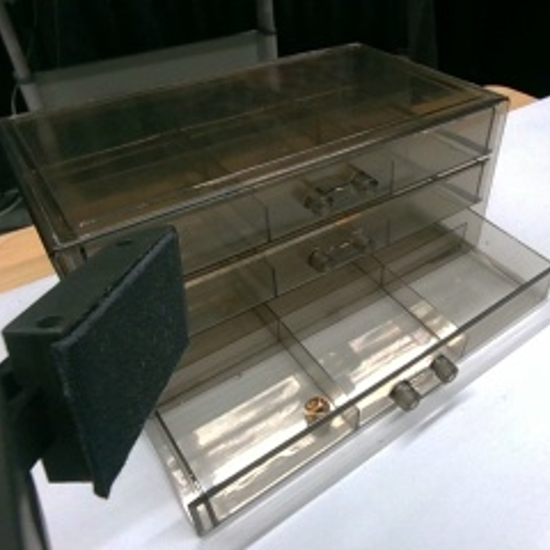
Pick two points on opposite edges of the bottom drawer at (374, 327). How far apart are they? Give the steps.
Actual size: about 22.7 cm
Endpoints: (161, 457), (516, 242)
Size in pixels = sqrt((516 - 161)^2 + (457 - 242)^2) = 415 px
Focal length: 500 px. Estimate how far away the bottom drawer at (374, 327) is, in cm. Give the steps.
Distance from the camera = focal length * actual size / size in pixels = 500 * 22.7 / 415 = 27.3 cm
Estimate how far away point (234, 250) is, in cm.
21.4
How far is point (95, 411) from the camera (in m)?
0.07
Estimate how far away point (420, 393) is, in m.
0.23
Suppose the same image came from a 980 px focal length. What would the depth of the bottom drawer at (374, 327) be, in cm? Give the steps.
Distance from the camera = focal length * actual size / size in pixels = 980 * 22.7 / 415 = 53.6 cm
